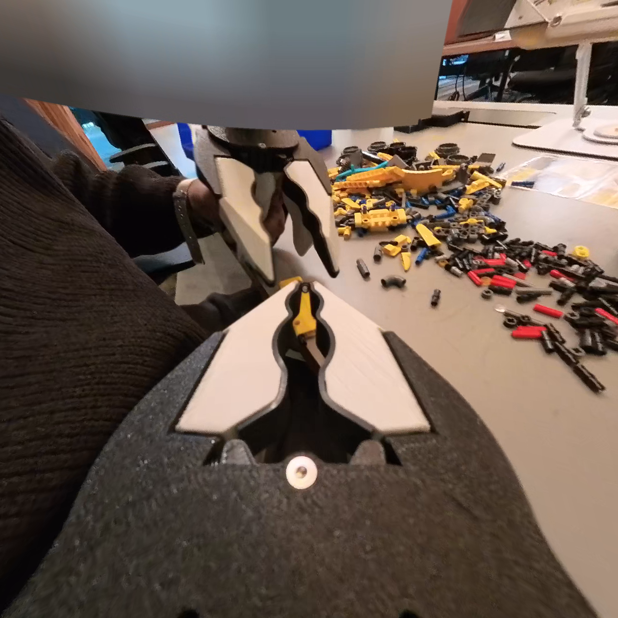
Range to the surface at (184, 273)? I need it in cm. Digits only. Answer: 99.4
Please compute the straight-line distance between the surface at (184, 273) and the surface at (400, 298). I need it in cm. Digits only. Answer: 95.8
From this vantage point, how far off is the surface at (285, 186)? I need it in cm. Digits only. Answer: 20.0
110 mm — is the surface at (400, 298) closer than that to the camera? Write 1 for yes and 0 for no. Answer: 0
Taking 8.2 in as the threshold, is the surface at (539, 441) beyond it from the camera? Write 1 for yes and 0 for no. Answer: 0
